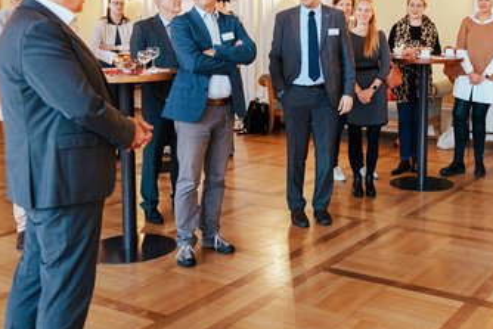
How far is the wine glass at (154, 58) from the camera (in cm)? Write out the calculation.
Opposite edges: (153, 46), (155, 69)
Physical span ~ 13.2 cm
Span in pixels = sqrt((155 - 153)**2 + (69 - 46)**2) = 23 px
Focal length ~ 740 px
Distance from the camera = focal length * physical span / span in pixels = 740 * 13.2 / 23 = 424.7 cm
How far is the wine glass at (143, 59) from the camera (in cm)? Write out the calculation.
Opposite edges: (144, 50), (144, 69)
Physical span ~ 11.5 cm
Span in pixels = 69 - 50 = 19 px
Distance from the camera = focal length * physical span / span in pixels = 740 * 11.5 / 19 = 447.9 cm
